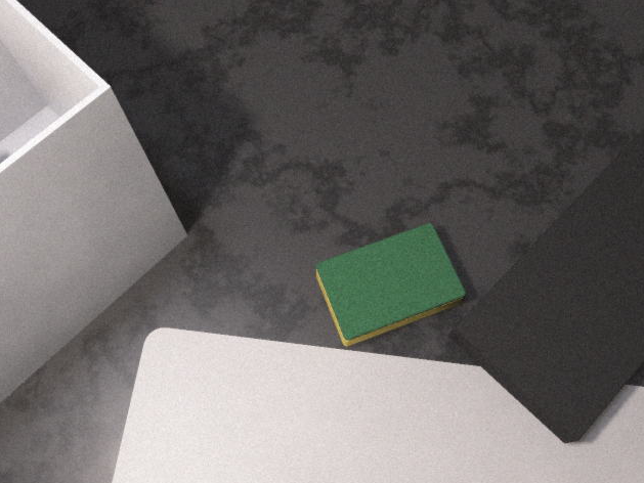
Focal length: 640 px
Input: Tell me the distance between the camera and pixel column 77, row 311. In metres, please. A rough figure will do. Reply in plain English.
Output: Looks like 0.50m.
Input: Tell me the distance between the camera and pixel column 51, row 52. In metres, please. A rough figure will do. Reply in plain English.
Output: Looks like 0.38m.
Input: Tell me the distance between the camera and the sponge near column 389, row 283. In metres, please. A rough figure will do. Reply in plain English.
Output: Looks like 0.51m.
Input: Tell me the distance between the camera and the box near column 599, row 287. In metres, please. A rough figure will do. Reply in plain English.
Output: Looks like 0.50m.
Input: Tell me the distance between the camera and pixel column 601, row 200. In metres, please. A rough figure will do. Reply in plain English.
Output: Looks like 0.53m.
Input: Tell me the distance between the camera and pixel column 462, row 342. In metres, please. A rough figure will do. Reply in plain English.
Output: Looks like 0.50m.
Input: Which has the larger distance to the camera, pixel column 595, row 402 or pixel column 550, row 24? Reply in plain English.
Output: Pixel column 550, row 24 sits farther back.
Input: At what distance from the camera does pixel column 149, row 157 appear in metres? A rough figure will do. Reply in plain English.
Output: It's 0.58m away.
